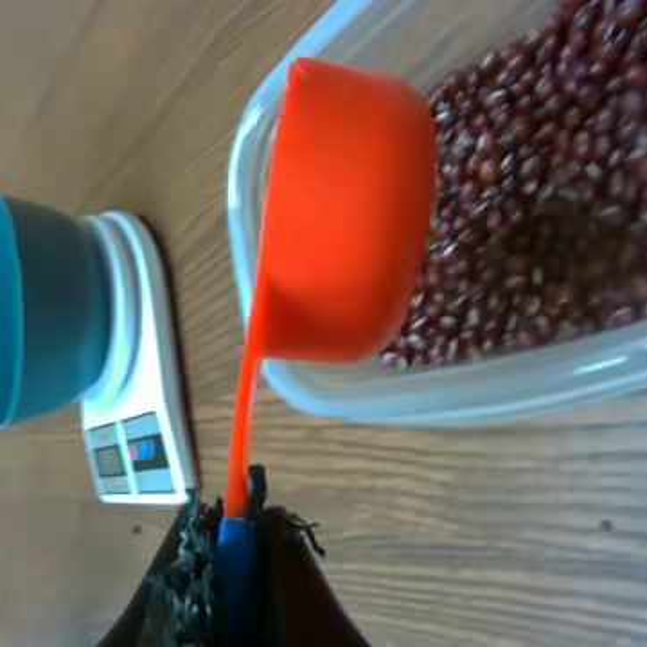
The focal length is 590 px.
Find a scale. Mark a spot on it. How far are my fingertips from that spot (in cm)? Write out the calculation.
Where the fingertips would meet: at (250, 534), depth ≈ 9.5 cm
Scale: at (135, 428), depth ≈ 41.3 cm
Forward = object depth − fingertip depth = 41.3 − 9.5 = 31.8 cm
Right of the fingertips ≈ -8.2 cm
Down from the fingertips ≈ 4.2 cm
Distance = √(forward² + right² + down²) = √(31.8² + (-8.2)² + 4.2²) = 33.1 cm
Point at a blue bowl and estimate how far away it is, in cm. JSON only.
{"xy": [38, 288], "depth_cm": 35.3}
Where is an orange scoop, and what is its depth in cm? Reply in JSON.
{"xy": [354, 146], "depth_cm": 10.1}
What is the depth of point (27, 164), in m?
0.72
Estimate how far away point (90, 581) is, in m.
0.55
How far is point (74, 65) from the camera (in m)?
0.58
